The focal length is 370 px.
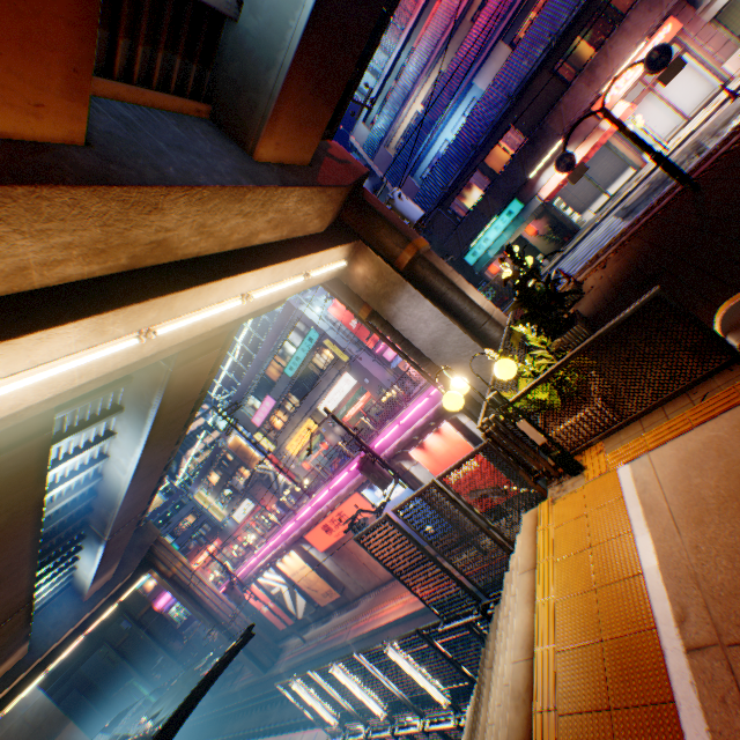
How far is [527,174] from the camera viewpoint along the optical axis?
65.0 feet

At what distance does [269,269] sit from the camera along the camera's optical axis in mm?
8133

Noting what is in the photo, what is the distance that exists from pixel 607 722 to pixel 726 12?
28766 mm

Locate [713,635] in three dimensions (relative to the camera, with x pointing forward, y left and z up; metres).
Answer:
(2.51, -2.33, -1.80)

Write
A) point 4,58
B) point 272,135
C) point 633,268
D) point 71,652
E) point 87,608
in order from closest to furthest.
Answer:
point 4,58 < point 272,135 < point 633,268 < point 87,608 < point 71,652

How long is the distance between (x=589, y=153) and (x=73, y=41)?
2180cm

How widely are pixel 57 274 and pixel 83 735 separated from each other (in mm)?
41401

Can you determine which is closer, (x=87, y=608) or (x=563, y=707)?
(x=563, y=707)

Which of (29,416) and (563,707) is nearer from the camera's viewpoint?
(563,707)

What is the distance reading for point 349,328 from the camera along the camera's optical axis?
31266 mm

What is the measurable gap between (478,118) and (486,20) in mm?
5186

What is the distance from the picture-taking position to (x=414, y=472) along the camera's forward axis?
18.5 metres

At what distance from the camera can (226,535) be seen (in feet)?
210

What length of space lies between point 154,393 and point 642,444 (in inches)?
511

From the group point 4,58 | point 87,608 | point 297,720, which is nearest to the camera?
point 4,58

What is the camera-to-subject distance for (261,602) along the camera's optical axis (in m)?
29.4

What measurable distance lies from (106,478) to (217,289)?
46.7 feet

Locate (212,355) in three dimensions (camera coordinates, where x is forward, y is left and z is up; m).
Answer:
(12.89, 5.50, 0.50)

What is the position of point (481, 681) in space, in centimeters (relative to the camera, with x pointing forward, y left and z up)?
(600, -181, -506)

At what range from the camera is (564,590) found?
12.3 feet

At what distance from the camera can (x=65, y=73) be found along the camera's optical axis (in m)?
4.07

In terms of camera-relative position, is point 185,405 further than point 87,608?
No

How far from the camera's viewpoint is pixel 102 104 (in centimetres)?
559
